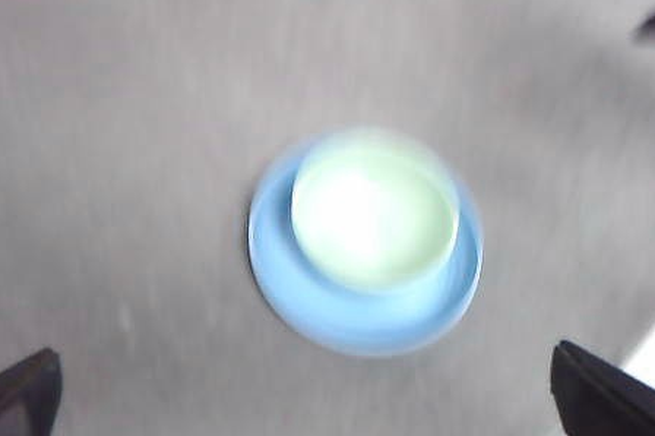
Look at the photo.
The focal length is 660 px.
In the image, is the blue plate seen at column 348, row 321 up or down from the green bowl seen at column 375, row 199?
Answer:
down
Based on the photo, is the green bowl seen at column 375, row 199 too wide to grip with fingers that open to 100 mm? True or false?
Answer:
true
